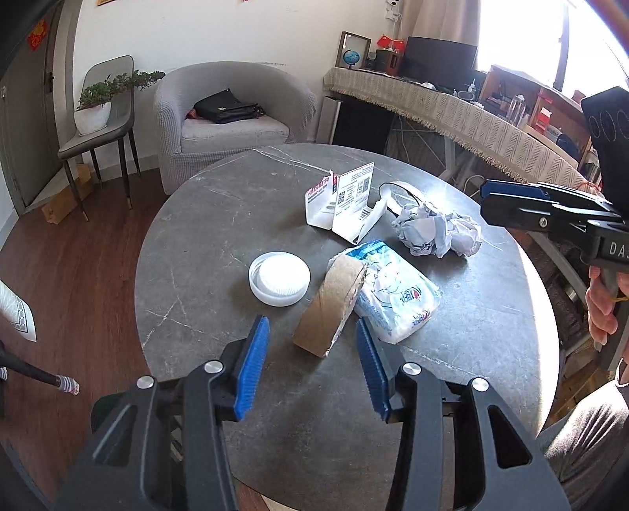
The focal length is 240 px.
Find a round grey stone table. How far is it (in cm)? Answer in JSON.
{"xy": [236, 197], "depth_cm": 23.2}
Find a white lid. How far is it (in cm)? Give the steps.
Pixel: (279, 278)
Edges: (248, 279), (310, 279)
Apparent size = 310 - 248 = 62 px
True size ≈ 4.0 cm
Depth = focal length × true size / apparent size = 240 × 4.0 / 62 = 15.5 cm
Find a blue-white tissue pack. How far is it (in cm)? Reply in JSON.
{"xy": [397, 303], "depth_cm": 14.2}
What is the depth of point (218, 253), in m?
0.176
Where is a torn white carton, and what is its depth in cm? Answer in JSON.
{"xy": [346, 201], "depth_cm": 20.8}
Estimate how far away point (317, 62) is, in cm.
123.1
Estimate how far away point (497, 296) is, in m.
0.193
